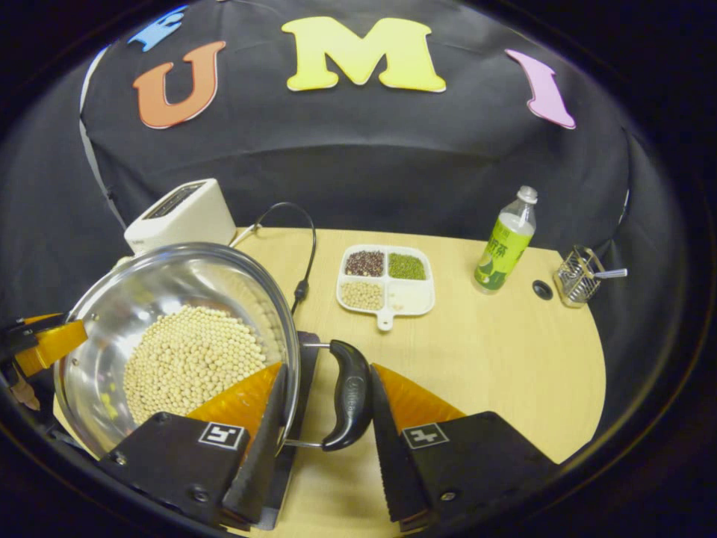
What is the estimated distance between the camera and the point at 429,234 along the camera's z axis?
2.123 feet

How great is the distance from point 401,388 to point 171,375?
0.20m

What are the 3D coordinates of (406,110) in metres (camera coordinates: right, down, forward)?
(0.123, -0.394, 0.416)

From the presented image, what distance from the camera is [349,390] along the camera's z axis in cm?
11.1

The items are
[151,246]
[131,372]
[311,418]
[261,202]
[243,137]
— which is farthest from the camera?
[261,202]

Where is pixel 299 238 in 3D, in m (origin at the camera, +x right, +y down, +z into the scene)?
(-0.124, -0.074, 0.498)

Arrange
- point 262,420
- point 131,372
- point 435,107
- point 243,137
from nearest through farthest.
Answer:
1. point 262,420
2. point 131,372
3. point 435,107
4. point 243,137

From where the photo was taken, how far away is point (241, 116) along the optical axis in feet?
1.34

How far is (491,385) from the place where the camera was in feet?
0.87

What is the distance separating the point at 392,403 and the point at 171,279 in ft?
0.79

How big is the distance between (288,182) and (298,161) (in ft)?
0.23

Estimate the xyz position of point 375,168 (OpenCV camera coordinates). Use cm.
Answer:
(4.7, -26.8, 52.1)

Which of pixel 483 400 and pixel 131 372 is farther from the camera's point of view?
pixel 483 400

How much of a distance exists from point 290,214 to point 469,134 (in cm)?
52.0

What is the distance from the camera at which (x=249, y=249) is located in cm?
46.9

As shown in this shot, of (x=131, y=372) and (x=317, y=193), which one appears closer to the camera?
(x=131, y=372)

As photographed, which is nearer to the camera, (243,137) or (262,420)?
(262,420)

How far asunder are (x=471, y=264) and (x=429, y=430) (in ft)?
1.45

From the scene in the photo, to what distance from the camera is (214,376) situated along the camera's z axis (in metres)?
0.15

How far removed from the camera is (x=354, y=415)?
99 mm

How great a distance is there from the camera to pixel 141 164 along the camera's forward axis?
41.4 centimetres

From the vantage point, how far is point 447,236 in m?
0.65

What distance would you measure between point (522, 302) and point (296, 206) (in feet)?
1.86
